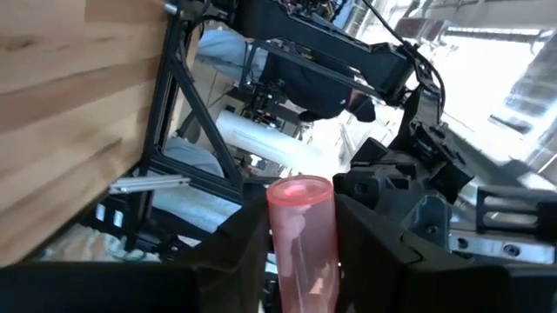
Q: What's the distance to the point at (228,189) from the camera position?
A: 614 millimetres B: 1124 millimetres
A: A: 614 millimetres
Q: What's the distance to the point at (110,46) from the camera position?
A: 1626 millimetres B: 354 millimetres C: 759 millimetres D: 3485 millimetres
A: B: 354 millimetres
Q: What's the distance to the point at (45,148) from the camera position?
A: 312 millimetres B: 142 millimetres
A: A: 312 millimetres
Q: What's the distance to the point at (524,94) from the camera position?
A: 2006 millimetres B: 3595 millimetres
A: A: 2006 millimetres
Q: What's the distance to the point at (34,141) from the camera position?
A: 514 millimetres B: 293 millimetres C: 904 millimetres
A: B: 293 millimetres
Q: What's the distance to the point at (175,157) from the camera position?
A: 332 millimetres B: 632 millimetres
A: B: 632 millimetres
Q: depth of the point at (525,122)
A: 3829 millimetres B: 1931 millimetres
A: B: 1931 millimetres
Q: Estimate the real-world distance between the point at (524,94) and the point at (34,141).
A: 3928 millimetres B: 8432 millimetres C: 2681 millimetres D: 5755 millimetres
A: C: 2681 millimetres
